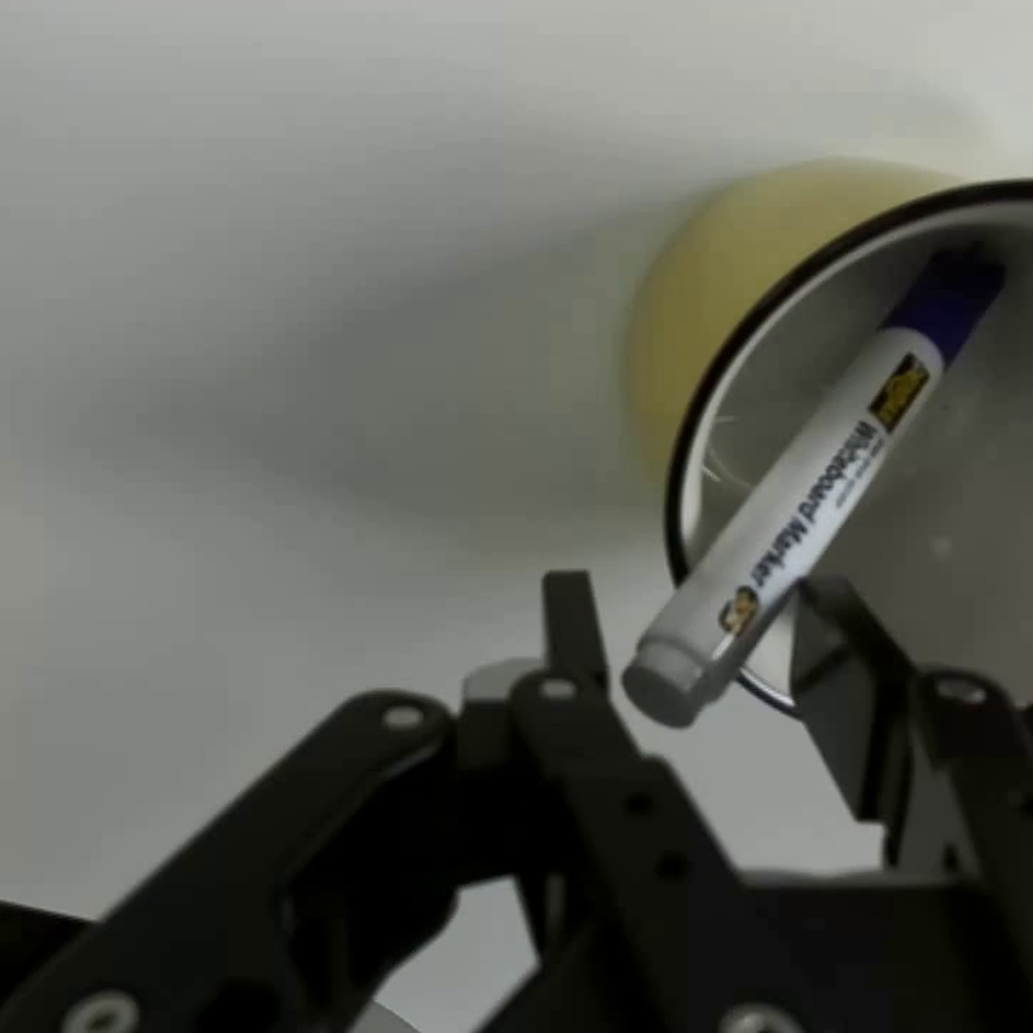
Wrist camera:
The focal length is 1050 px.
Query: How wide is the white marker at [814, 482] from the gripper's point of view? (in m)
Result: Approx. 0.014 metres.
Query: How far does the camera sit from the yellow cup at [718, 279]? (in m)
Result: Approx. 0.205 metres.
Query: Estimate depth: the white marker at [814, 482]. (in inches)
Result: Approx. 6.5 inches.
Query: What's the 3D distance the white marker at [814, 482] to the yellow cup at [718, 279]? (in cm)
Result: Approx. 5.7 centimetres.
